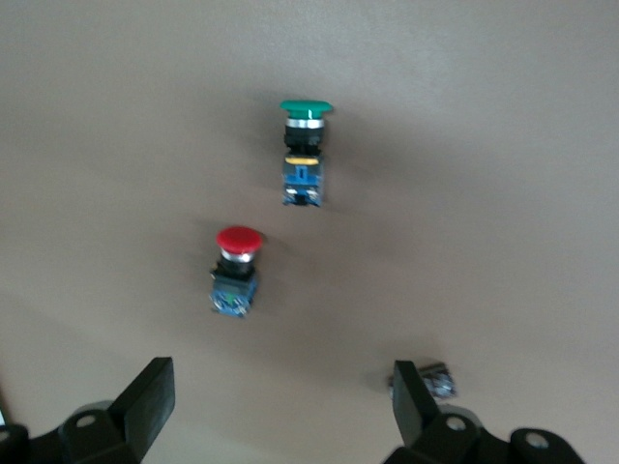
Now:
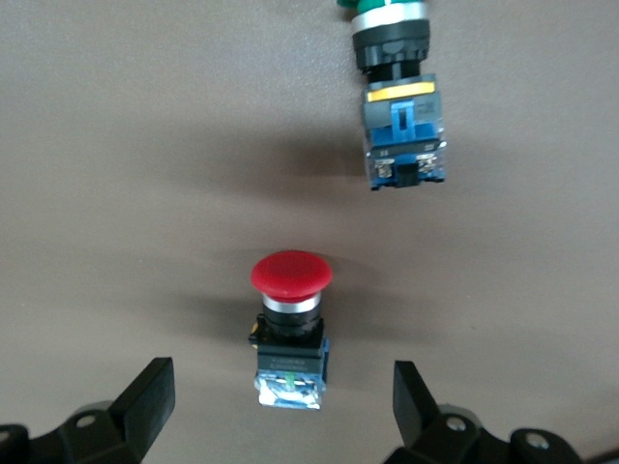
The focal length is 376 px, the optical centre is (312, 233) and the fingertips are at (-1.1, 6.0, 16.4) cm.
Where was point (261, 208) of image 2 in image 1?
[227, 199]
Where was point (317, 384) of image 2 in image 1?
[244, 303]
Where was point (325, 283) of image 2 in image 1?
[258, 248]
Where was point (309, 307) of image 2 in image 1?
[246, 260]
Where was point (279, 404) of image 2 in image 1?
[221, 312]
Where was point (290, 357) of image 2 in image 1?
[231, 285]
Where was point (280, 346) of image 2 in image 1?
[227, 278]
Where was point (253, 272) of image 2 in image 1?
[217, 235]
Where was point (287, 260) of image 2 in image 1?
[237, 232]
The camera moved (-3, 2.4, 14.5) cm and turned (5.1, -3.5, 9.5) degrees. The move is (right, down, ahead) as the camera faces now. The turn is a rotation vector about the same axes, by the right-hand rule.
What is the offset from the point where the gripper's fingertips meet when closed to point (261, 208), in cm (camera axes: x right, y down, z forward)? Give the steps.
In image 1: (227, 199)
Lens distortion: small
Corrected for the turn = (227, 199) rotated by (-5.1, 3.5, -9.5) degrees = (249, 245)
Disparity in y = 245 - 208 = 37 px
Pixels from centre = 245 - 233 = 12 px
Depth = (focal length * move down - pixels from centre * move ahead) / disparity = (376 * 2.4 - 12 * 14.5) / 37 = (902.4 - 174) / 37 = 728.4 / 37 = 19.7 cm
Right of the camera = (x - centre x) * depth / focal length = (261 - 312) * 19.7 / 376 = -2.7 cm
Down from the camera = (y - centre y) * depth / focal length = (208 - 233) * 19.7 / 376 = -1.3 cm
From the fingertips = (right, down, depth) - fingertips = (-2.7, -1.3, 19.7) - (-1.1, 6.0, 16.4) = (-1.6, -7.3, 3.3) cm
Between the fingers? no
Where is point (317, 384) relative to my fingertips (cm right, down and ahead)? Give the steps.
In image 1: (244, 303)
Lens distortion: small
Corrected for the turn = (244, 303) rotated by (-5.1, 3.5, -9.5) degrees = (282, 346)
Disparity in y = 346 - 384 = -38 px
Pixels from centre = 346 - 233 = 113 px
Depth = (focal length * move down - pixels from centre * move ahead) / disparity = (376 * 2.4 - 113 * 14.5) / (-38) = (902.4 - 1638.5) / (-38) = -736.1 / (-38) = 19.4 cm
Right of the camera = (x - centre x) * depth / focal length = (317 - 312) * 19.4 / 376 = 0.3 cm
Down from the camera = (y - centre y) * depth / focal length = (384 - 233) * 19.4 / 376 = 7.8 cm
From the fingertips = (right, down, depth) - fingertips = (0.3, 7.8, 19.4) - (-1.1, 6.0, 16.4) = (1.4, 1.8, 3.0) cm
Between the fingers? no
